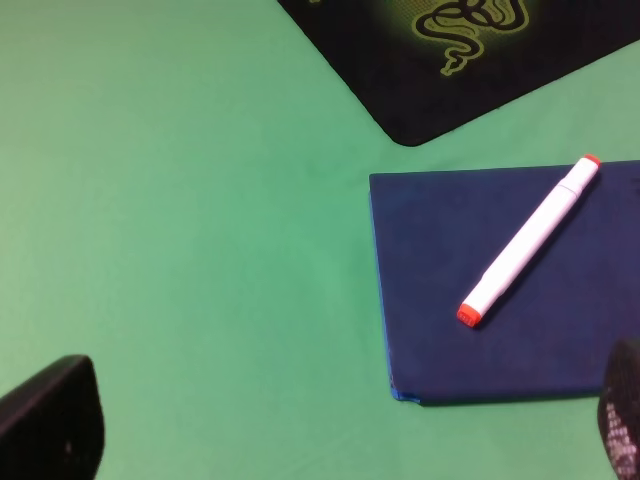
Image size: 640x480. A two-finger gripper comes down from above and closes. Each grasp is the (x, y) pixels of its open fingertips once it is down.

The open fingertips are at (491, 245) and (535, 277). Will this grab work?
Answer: Yes

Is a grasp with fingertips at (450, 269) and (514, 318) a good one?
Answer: No

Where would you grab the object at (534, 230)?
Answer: [[506, 221], [558, 253]]

